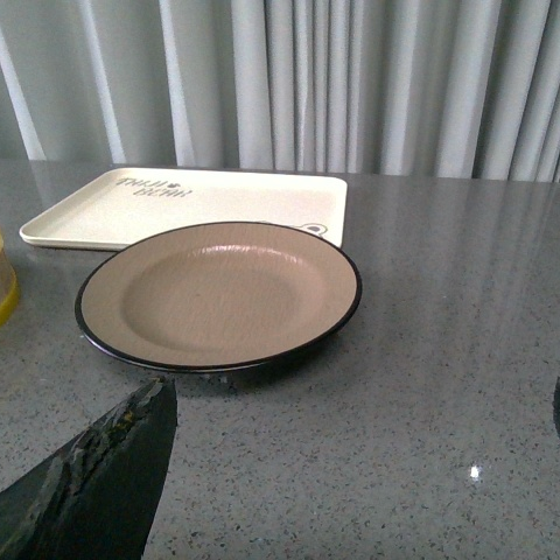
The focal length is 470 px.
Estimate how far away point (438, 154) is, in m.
0.795
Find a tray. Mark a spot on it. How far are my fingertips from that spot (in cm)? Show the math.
Where the fingertips would meet: at (354, 390), depth: about 10.0 cm
Tray: at (128, 204), depth: about 65.1 cm
Forward = object depth - fingertip depth = 65.1 - 10.0 = 55.1 cm
Right of the fingertips: about -27.3 cm
Down from the fingertips: about -13.6 cm
Distance = sqrt(forward^2 + right^2 + down^2) = sqrt(55.1^2 + (-27.3)^2 + (-13.6)^2) = 63.0 cm
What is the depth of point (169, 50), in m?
0.704
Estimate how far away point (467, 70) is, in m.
0.704
